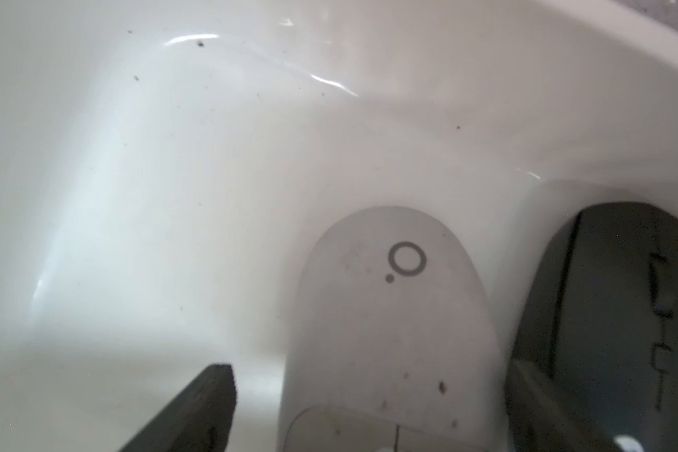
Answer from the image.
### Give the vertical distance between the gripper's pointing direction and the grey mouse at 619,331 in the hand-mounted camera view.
Up 3 mm.

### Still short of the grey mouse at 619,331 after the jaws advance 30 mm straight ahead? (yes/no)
No.

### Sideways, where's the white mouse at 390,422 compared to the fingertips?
Right 4 mm.

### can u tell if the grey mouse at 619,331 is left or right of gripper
Right.

